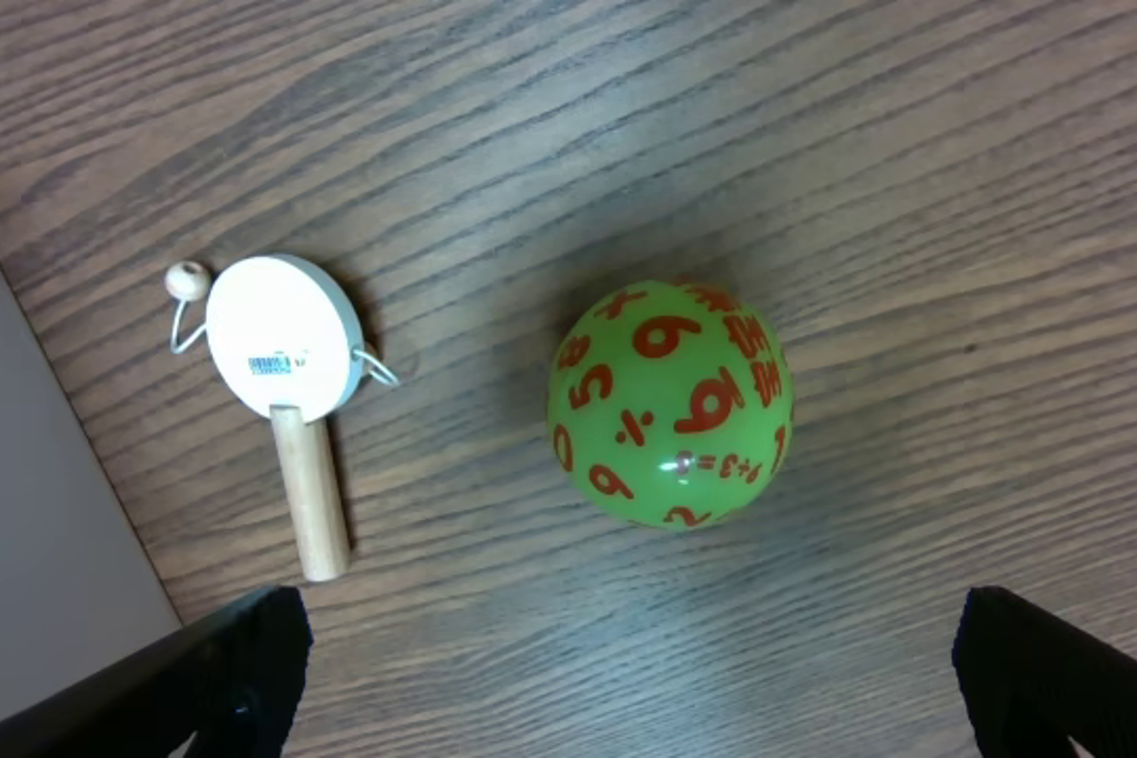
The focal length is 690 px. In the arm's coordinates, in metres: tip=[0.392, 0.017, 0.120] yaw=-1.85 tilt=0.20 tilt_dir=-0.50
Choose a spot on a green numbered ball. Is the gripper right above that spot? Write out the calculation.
Green numbered ball: at (672, 392)
Going straight down, the gripper lands at: (610, 463)
Error right in the picture ≈ 0.014 m
Error up in the picture ≈ 0.017 m
Picture right, in the arm's axes = (cos(yaw), sin(yaw)) = (cos(-1.85), sin(-1.85)) = (-0.276, -0.961)
Picture up, in the arm's axes = (-sin(yaw), cos(yaw)) = (0.961, -0.276)
Move = error right · picture right + error up · picture up = 0.014 · (-0.276, -0.961) + 0.017 · (0.961, -0.276) = (0.012, -0.018) m
Goal = tip + move = (0.392, 0.017) + (0.012, -0.018) = (0.404, -0.001) m
Distance to move = √(0.012² + (-0.018)²) = 0.022 m
Lined up (within 0.02 m)? 0.022 ≥ 0.02, so no
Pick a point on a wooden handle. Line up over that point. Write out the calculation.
Wooden handle: at (302, 439)
Going straight down, the gripper lands at: (610, 463)
Error right in the picture ≈ -0.093 m
Error up in the picture ≈ -0.011 m (measured parallel to the ground, though from here the point appears above the landing spot)
Picture right, in the arm's axes = (cos(yaw), sin(yaw)) = (cos(-1.85), sin(-1.85)) = (-0.276, -0.961)
Picture up, in the arm's axes = (-sin(yaw), cos(yaw)) = (0.961, -0.276)
Move = error right · picture right + error up · picture up = -0.093 · (-0.276, -0.961) + (-0.011) · (0.961, -0.276) = (0.015, 0.092) m
Goal = tip + move = (0.392, 0.017) + (0.015, 0.092) = (0.407, 0.109) m
Distance to move = √(0.015² + 0.092²) = 0.093 m
Lined up already (within 0.02 m)? 0.093 ≥ 0.02, so no
